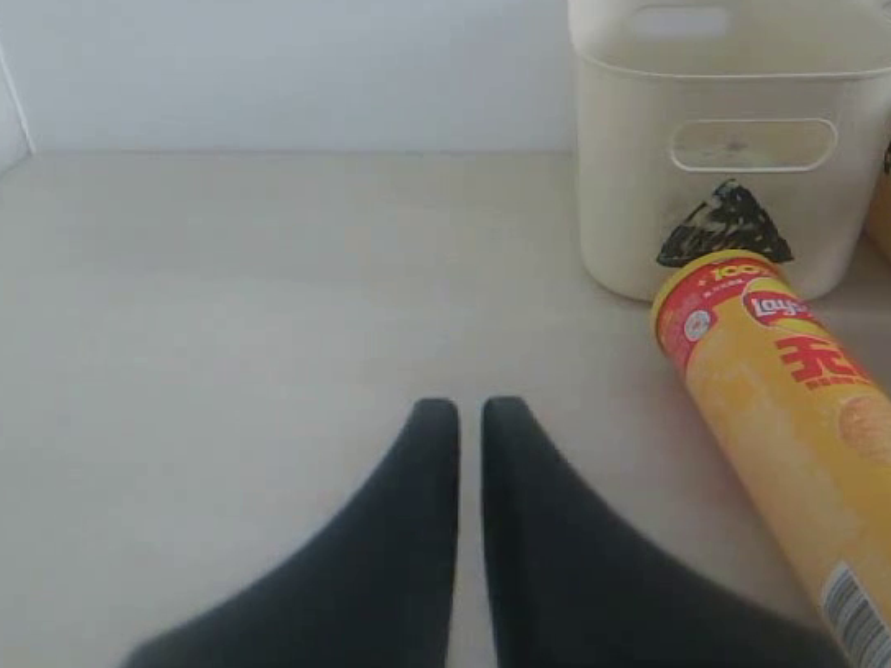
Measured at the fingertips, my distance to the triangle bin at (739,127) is 34.7 cm.
